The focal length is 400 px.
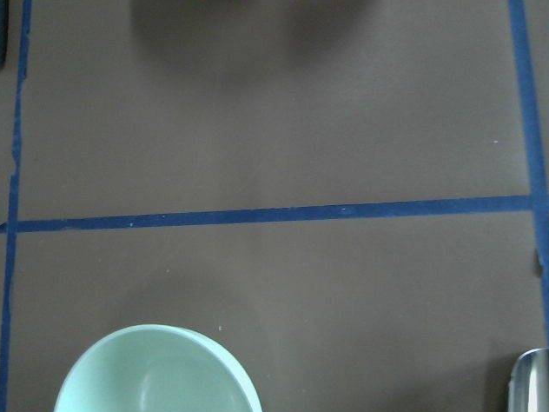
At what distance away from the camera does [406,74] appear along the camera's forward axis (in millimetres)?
283

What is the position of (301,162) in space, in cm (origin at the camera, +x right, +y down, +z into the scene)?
(2.0, -3.2, 29.2)

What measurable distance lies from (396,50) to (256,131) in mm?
116

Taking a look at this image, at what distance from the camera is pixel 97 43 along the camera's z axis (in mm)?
344

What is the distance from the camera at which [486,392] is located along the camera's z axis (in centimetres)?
24.8

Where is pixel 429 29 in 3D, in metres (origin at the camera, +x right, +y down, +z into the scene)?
(0.110, -0.125, 0.283)

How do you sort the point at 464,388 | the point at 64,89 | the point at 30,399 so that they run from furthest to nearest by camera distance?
the point at 64,89 → the point at 30,399 → the point at 464,388

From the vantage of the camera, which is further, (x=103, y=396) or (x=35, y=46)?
(x=35, y=46)

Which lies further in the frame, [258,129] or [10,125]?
[10,125]

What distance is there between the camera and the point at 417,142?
27.6 centimetres

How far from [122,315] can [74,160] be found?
135 millimetres

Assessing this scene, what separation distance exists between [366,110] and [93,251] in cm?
23.7

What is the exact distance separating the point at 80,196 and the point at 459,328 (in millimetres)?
299

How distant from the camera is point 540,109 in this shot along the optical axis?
261mm

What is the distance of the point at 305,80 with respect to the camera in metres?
0.299

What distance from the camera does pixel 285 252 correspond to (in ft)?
0.940

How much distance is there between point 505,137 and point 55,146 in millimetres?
347

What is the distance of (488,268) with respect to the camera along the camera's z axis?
10.11 inches

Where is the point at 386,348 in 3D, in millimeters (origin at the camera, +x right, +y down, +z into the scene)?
(74, 94, 264)

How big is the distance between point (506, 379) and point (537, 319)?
4.2 centimetres

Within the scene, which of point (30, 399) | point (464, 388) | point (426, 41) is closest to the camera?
point (464, 388)

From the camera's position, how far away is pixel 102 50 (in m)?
0.342

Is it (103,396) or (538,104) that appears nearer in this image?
(538,104)
